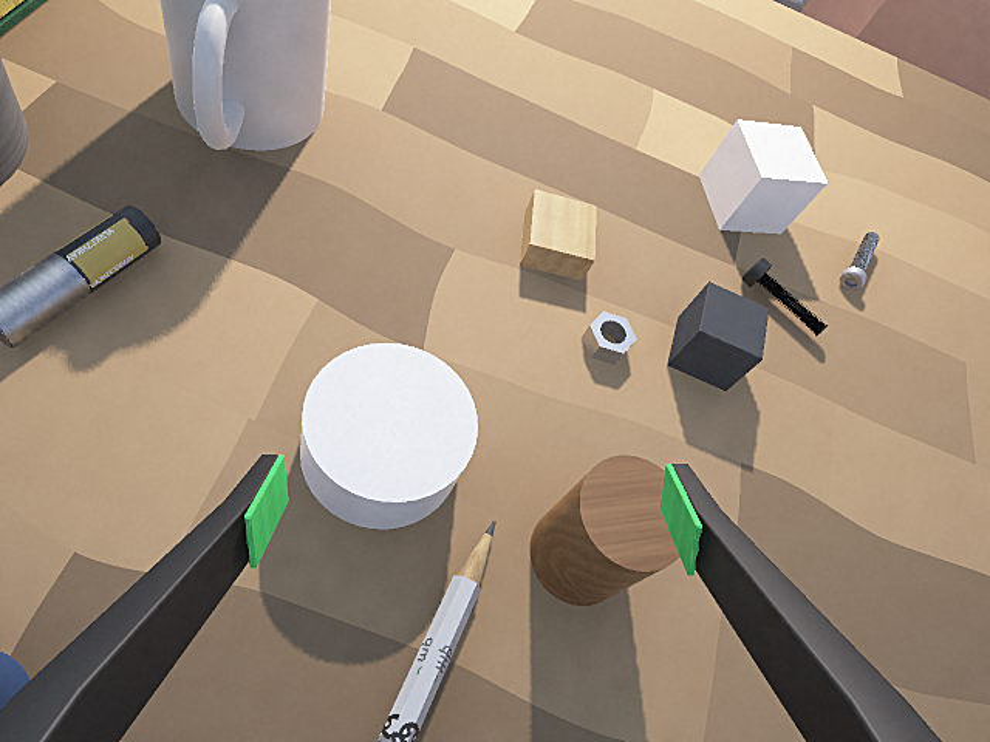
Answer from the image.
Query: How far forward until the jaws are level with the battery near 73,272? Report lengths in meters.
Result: 0.097 meters.
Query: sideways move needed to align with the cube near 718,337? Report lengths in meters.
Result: Right by 0.101 meters.
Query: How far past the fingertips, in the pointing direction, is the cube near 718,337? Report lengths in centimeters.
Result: 13.0 centimeters.
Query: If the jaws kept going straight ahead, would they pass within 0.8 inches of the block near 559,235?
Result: Nope.
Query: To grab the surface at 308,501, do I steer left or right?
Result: Left.
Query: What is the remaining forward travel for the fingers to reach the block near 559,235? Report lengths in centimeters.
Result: 17.1 centimeters.
